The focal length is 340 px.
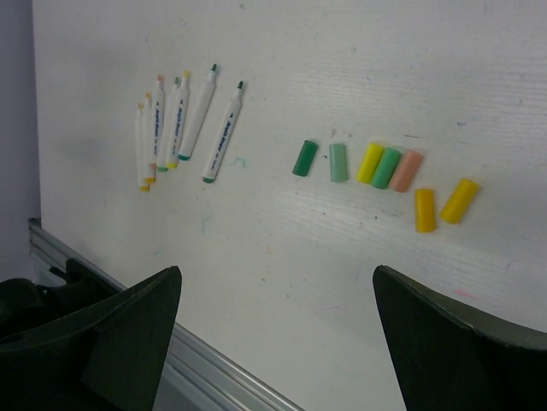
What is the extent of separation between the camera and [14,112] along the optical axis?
2.091ft

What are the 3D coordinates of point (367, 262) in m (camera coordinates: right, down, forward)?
(0.071, 0.042, 0.276)

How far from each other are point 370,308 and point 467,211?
0.11 meters

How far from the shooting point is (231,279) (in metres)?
0.38

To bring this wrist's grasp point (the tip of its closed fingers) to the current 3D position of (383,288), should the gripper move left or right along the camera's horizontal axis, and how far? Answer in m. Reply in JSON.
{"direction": "right", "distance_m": 0.042}

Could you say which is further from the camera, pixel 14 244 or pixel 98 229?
pixel 14 244

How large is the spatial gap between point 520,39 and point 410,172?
9.9 cm

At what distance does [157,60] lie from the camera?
15.86 inches

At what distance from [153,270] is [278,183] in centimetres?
25.1

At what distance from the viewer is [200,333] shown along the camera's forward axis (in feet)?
1.38

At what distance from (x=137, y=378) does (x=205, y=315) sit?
326mm

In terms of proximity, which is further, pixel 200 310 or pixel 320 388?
pixel 200 310

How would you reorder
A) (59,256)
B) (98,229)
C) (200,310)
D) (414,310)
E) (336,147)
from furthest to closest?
(59,256) → (98,229) → (200,310) → (336,147) → (414,310)

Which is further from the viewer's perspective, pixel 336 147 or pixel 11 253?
pixel 11 253

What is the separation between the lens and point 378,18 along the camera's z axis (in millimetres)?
246

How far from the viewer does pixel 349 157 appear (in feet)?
0.90

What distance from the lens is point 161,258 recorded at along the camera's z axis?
17.76 inches

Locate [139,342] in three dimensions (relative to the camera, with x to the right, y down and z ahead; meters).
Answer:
(-0.042, 0.039, 0.100)

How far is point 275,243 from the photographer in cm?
33.0

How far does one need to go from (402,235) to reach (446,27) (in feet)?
0.48

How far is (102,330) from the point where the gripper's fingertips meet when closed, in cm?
8.2

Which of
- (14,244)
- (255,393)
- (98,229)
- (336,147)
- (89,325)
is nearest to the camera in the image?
(89,325)

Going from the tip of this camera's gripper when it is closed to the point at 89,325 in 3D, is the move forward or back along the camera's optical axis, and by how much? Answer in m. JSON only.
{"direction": "back", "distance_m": 0.072}

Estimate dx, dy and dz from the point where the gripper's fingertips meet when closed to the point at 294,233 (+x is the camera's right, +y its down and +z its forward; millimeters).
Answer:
(15, 3, 166)

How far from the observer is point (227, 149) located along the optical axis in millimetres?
352

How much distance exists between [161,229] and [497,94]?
0.39 meters

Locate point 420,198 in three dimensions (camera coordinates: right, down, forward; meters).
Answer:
(0.099, -0.009, 0.237)
